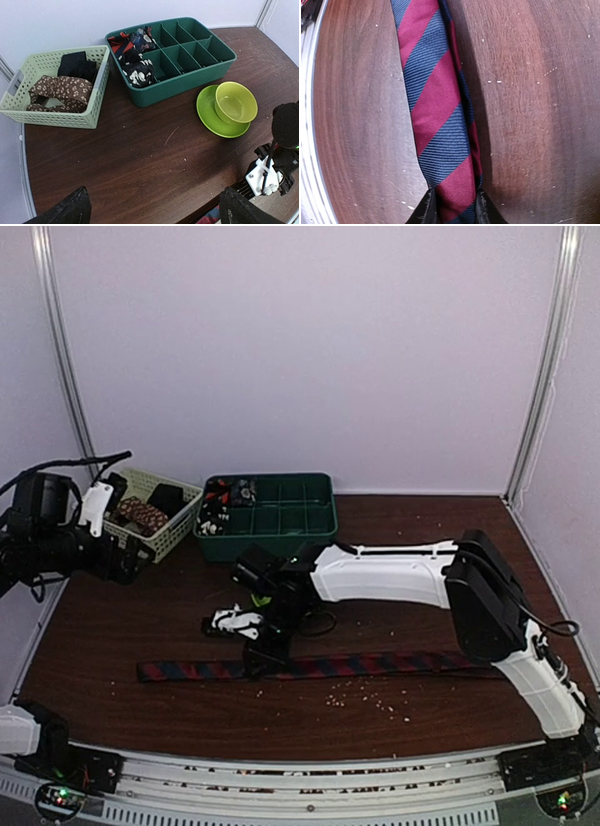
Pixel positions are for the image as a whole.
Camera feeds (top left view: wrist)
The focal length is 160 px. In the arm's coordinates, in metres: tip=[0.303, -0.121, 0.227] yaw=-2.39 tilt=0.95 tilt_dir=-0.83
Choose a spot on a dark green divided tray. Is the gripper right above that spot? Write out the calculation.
Dark green divided tray: at (187, 77)
Going straight down, the gripper lands at: (152, 198)
Offset right in the picture ≈ 0.070 m
Offset up in the picture ≈ 0.239 m
Picture right, in the arm's axes = (cos(yaw), sin(yaw)) = (cos(-2.39), sin(-2.39)) = (-0.731, -0.683)
Picture up, in the arm's axes = (-sin(yaw), cos(yaw)) = (0.683, -0.731)
Move = offset right * picture right + offset up * picture up = 0.070 * (-0.731, -0.683) + 0.239 * (0.683, -0.731) = (0.112, -0.223) m
New position = tip + move = (0.303, -0.121) + (0.112, -0.223) = (0.415, -0.344) m
Distance to move = sqrt(0.112^2 + (-0.223)^2) = 0.250 m
Lined up (within 0.02 m)? 0.250 >= 0.02, so no
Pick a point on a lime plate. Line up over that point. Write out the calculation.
Lime plate: at (205, 109)
Going straight down, the gripper lands at: (152, 198)
Offset right in the picture ≈ 0.127 m
Offset up in the picture ≈ 0.200 m
Picture right, in the arm's axes = (cos(yaw), sin(yaw)) = (cos(-2.39), sin(-2.39)) = (-0.731, -0.683)
Picture up, in the arm's axes = (-sin(yaw), cos(yaw)) = (0.683, -0.731)
Move = offset right * picture right + offset up * picture up = 0.127 * (-0.731, -0.683) + 0.200 * (0.683, -0.731) = (0.044, -0.233) m
New position = tip + move = (0.303, -0.121) + (0.044, -0.233) = (0.347, -0.354) m
Distance to move = sqrt(0.044^2 + (-0.233)^2) = 0.237 m
Lined up before the move (within 0.02 m)? 0.237 >= 0.02, so no
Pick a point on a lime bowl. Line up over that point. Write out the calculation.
Lime bowl: at (236, 100)
Going straight down, the gripper lands at: (152, 198)
Offset right in the picture ≈ 0.215 m
Offset up in the picture ≈ 0.226 m
Picture right, in the arm's axes = (cos(yaw), sin(yaw)) = (cos(-2.39), sin(-2.39)) = (-0.731, -0.683)
Picture up, in the arm's axes = (-sin(yaw), cos(yaw)) = (0.683, -0.731)
Move = offset right * picture right + offset up * picture up = 0.215 * (-0.731, -0.683) + 0.226 * (0.683, -0.731) = (-0.003, -0.312) m
New position = tip + move = (0.303, -0.121) + (-0.003, -0.312) = (0.300, -0.433) m
Distance to move = sqrt((-0.003)^2 + (-0.312)^2) = 0.312 m
Lined up before the move (within 0.02 m)? 0.312 >= 0.02, so no
